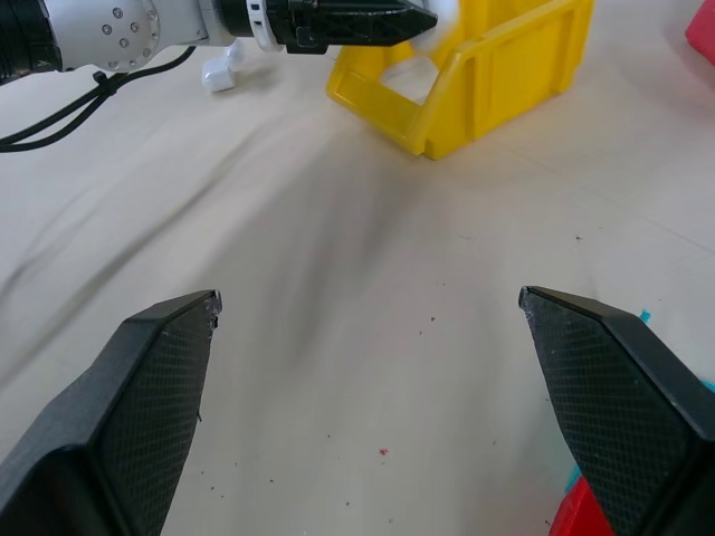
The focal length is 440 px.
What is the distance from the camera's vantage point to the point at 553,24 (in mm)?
279

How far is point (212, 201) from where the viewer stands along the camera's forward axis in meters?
0.326

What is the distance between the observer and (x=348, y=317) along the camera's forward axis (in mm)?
235

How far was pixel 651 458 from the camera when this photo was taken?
0.202 ft

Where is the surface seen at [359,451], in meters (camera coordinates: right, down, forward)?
(0.003, 0.079, 0.189)

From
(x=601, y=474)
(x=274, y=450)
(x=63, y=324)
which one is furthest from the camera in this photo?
(x=63, y=324)

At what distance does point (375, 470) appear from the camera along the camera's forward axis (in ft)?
0.598

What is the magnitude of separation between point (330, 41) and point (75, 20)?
0.147m

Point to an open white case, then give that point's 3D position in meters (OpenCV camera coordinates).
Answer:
[223,73], at (-0.121, -0.186, 0.414)

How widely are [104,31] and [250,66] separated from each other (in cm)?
22.1

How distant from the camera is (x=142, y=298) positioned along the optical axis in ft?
0.907

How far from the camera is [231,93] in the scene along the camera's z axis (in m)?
0.429

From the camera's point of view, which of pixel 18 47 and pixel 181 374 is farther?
pixel 18 47

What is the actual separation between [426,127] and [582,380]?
22.6 centimetres

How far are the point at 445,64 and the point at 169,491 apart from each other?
260 millimetres

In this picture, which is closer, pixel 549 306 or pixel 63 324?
pixel 549 306

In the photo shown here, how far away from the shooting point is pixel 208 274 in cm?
27.8

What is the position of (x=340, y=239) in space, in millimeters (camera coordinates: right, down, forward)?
(-7, -18, 275)
